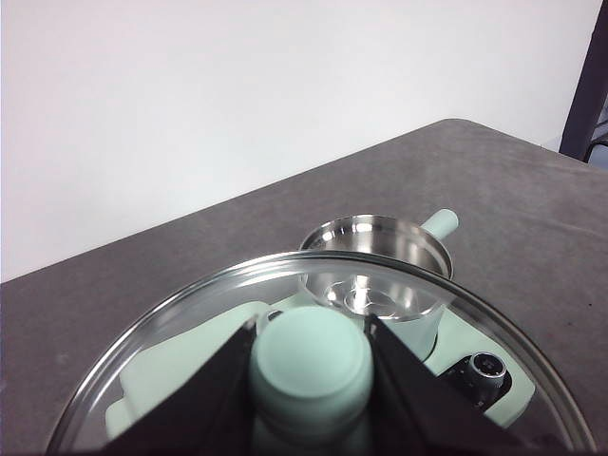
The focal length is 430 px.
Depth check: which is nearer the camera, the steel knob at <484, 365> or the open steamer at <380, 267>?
open steamer

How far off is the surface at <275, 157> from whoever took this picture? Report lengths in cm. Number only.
81.9

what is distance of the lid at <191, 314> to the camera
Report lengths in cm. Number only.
17.3

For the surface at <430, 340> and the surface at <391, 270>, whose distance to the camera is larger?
surface at <430, 340>

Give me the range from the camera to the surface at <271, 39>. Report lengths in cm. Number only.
69.9

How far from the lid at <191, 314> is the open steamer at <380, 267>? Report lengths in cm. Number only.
8.0

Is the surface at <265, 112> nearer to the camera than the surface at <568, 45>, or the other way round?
surface at <265, 112>

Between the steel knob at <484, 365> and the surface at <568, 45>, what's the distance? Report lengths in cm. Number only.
120.7

